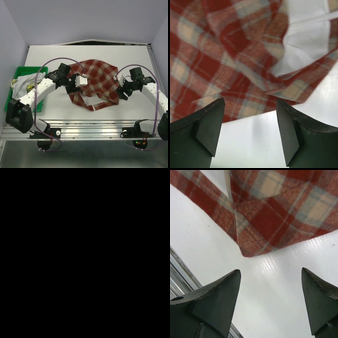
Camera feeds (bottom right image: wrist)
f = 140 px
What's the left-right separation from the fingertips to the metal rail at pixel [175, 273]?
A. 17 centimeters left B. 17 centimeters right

A

